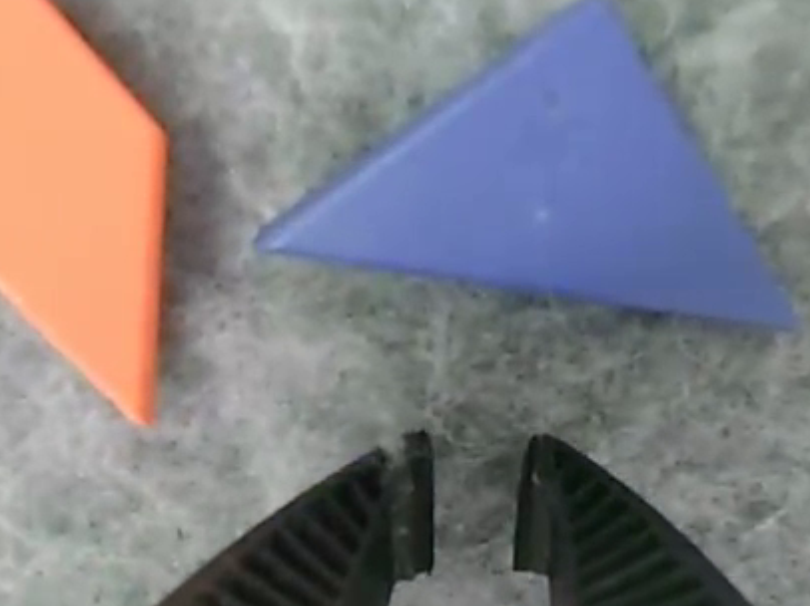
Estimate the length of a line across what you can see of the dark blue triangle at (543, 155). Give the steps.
Real size ~ 3.2 cm
Endpoints: (523, 290), (567, 7)
Size in pixels = sqrt((567 - 523)**2 + (290 - 7)**2) = 286 px
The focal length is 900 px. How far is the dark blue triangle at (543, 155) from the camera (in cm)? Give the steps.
Distance = focal length * real size / size in pixels = 900 * 3.2 / 286 = 10.1 cm
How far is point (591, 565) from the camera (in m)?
0.100
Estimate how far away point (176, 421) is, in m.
0.118
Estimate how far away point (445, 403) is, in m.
0.121
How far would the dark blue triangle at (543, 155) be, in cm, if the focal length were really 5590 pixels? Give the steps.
Distance = focal length * real size / size in pixels = 5590 * 3.2 / 286 = 62.5 cm
